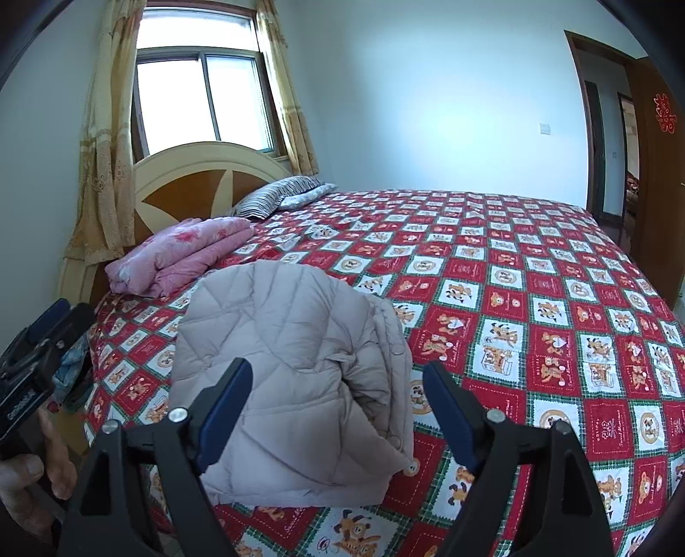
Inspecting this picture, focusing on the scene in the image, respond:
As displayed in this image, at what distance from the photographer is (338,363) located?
0.737 ft

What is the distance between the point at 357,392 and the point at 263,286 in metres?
0.17

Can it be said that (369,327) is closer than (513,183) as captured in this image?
Yes

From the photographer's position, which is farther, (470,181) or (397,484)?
(470,181)

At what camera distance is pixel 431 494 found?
0.19 meters

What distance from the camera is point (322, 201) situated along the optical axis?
5.011ft

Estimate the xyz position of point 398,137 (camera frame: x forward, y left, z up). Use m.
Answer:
(2.025, -0.579, 1.420)

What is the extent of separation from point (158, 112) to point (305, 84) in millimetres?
1500

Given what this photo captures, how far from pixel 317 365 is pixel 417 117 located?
7.878 feet

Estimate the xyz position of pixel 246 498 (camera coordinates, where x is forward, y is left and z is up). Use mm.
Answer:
(193, 90, -209)

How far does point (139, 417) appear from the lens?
0.31 meters

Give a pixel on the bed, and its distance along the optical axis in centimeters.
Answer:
[557,300], 38.2 centimeters

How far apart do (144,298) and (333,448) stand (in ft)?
2.87

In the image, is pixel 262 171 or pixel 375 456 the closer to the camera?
pixel 375 456

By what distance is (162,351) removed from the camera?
1.510 feet

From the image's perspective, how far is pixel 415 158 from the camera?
2.06m

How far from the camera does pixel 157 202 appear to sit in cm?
109.1

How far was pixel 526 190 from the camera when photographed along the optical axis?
5.508 ft
